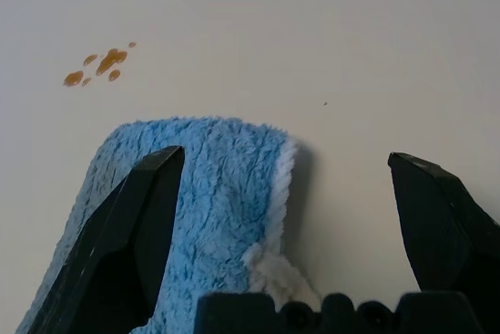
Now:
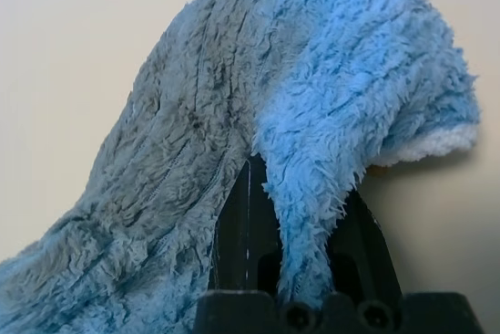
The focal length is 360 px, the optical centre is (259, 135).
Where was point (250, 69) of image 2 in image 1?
hidden
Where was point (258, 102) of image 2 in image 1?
hidden
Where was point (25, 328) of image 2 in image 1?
out of view
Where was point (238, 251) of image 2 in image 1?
on the gripper
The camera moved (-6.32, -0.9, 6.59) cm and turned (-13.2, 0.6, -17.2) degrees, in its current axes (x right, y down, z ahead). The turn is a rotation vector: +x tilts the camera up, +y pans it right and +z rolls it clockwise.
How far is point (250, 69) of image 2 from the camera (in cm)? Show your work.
Match in image 1: hidden, so can't triangulate
Depth by eye ≈ 10.1 cm
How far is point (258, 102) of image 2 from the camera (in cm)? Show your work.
Match in image 1: hidden, so can't triangulate
Depth by eye ≈ 9.9 cm
